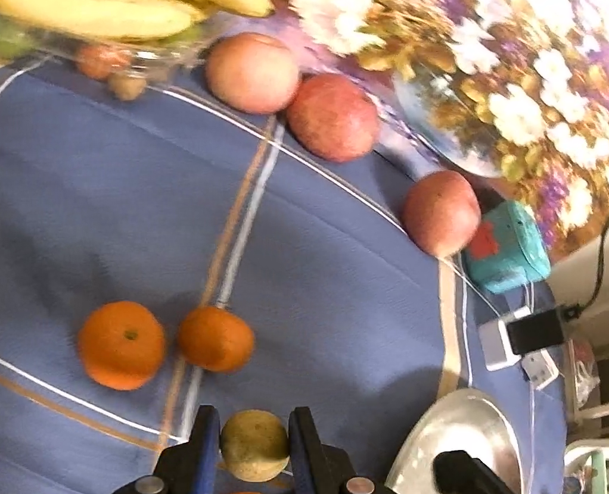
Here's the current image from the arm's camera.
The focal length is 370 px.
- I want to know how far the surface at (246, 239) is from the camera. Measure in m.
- about 0.227 meters
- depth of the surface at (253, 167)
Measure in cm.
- about 25.8 centimeters
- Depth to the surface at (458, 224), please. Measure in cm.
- about 30.5 centimeters
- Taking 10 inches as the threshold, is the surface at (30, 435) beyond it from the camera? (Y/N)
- N
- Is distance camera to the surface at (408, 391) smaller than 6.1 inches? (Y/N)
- N
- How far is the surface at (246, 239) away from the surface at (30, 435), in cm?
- about 16.6 centimeters
